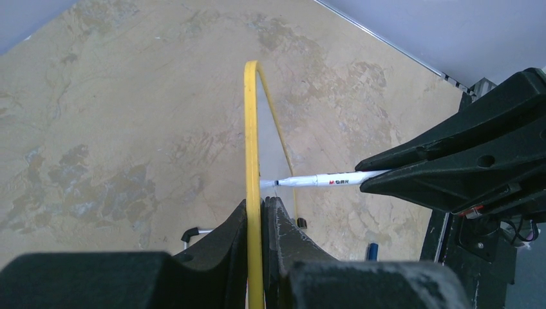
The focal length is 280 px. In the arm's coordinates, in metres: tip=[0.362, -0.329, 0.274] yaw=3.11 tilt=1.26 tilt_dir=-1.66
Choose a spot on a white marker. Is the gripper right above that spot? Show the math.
White marker: at (351, 178)
Where the gripper would land: (262, 202)
Error right in the image ≈ 0.073 m
Error up in the image ≈ 0.031 m
Image right, in the arm's axes = (cos(yaw), sin(yaw)) = (cos(3.11), sin(3.11)) = (-1.000, 0.032)
Image up, in the arm's axes = (-sin(yaw), cos(yaw)) = (-0.032, -1.000)
Move = error right × image right + error up × image up = 0.073 × (-1.000, 0.032) + 0.031 × (-0.032, -1.000) = (-0.074, -0.029) m
Target = tip + move = (0.362, -0.329) + (-0.074, -0.029) = (0.288, -0.358) m
Distance to move = √((-0.074)² + (-0.029)²) = 0.079 m
Lined up (within 0.02 m)? 0.079 ≥ 0.02, so no
